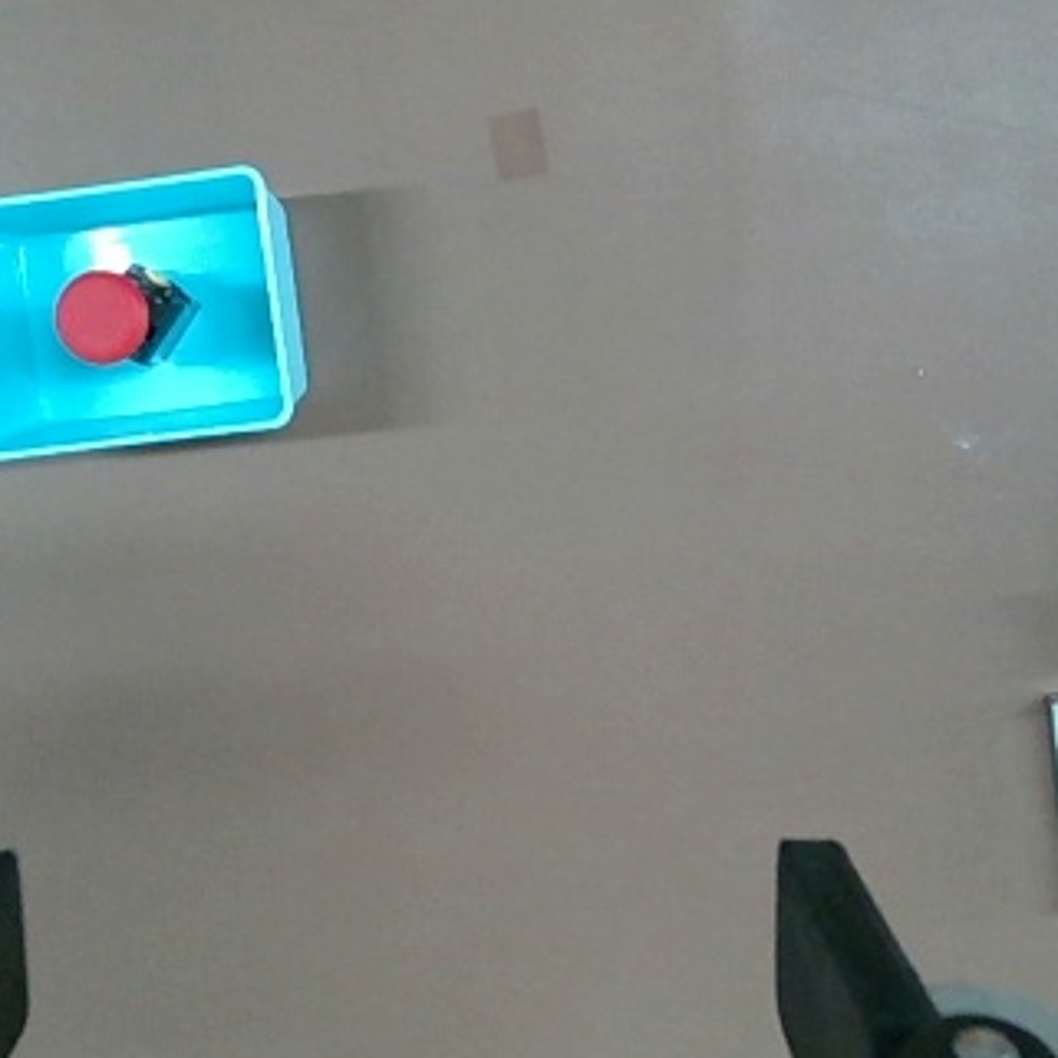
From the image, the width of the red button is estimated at 38mm.
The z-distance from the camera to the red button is 521mm.
